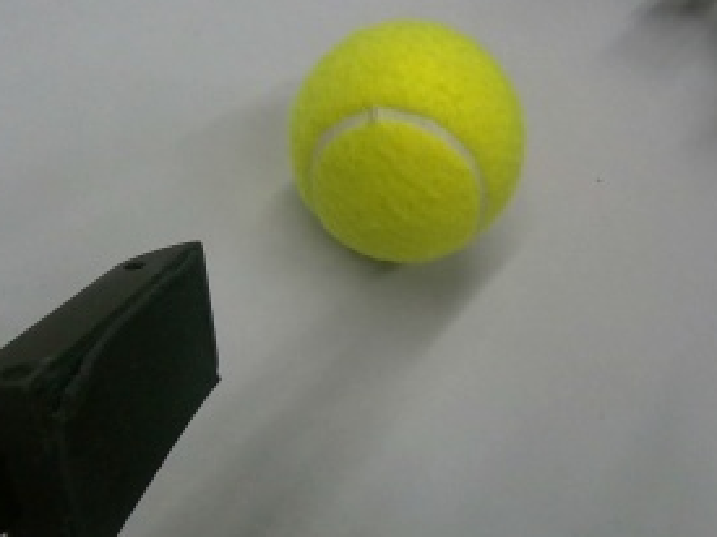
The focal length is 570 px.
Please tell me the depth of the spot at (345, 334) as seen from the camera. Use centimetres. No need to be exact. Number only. 17
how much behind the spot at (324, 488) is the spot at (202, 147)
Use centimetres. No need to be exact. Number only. 4
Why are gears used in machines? Gears transmit rotation between shafts and can change its speed, torque or direction.
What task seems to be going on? A gripper seems to be reaching toward a tennis ball, perhaps to pick it up.
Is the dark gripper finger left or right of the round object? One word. Left
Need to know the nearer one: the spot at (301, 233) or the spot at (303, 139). spot at (303, 139)
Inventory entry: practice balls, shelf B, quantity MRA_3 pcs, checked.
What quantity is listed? MRA_3 pcs
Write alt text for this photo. A bright yellow tennis ball sits on a plain pale surface near a dark gripper finger.
